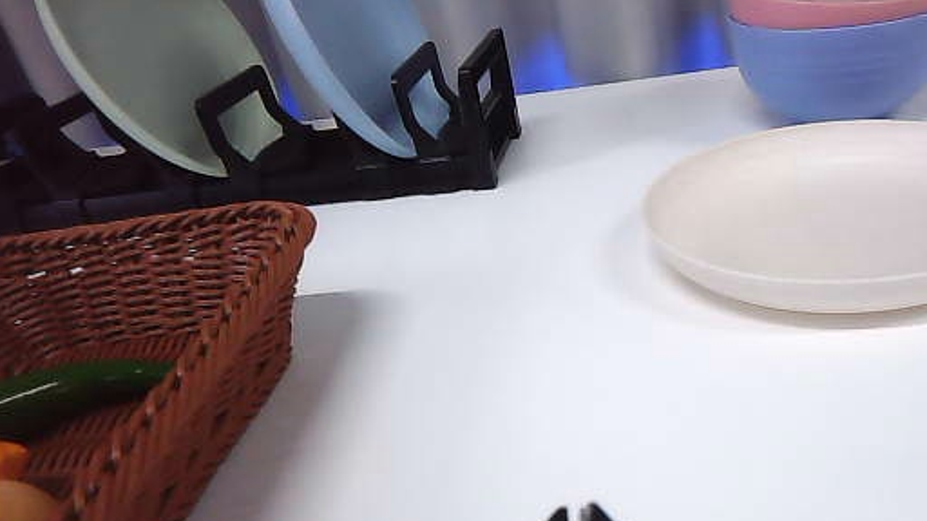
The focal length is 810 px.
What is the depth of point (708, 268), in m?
0.372
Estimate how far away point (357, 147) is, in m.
0.579
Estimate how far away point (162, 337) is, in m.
0.420
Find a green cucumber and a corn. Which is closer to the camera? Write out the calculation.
Green cucumber: pixel (66, 395), depth ≈ 35.1 cm
Corn: pixel (0, 460), depth ≈ 29.4 cm
Comparison: 29.4 < 35.1
Closer: corn
